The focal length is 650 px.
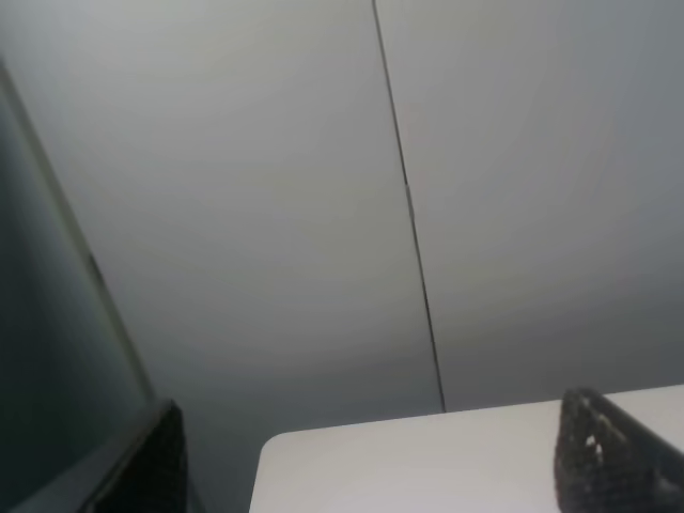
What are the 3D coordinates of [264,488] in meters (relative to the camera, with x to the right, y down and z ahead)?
(-0.093, 0.286, 0.796)

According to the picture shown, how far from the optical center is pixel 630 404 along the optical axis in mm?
808

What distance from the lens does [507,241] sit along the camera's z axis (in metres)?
0.87

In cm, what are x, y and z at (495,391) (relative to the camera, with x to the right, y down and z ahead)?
(23.4, 21.0, 99.2)

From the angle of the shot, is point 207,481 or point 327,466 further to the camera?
point 207,481

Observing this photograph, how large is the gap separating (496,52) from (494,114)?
7.3 cm

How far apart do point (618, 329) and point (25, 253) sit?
2.675ft

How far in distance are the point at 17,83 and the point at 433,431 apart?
66.5 cm

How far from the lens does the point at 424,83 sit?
77.3 centimetres

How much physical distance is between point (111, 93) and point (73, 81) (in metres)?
0.04

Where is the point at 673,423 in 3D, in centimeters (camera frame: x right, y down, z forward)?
(38.9, 20.0, 76.9)

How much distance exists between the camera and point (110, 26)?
75.1cm

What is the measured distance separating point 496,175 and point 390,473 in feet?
1.28

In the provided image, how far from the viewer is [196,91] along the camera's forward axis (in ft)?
2.57

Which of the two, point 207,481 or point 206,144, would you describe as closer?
point 206,144

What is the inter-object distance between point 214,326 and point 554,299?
487mm

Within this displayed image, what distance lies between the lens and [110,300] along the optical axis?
932 mm

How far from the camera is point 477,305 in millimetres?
922

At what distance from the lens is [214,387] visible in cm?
100.2

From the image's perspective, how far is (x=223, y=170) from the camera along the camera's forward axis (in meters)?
0.83
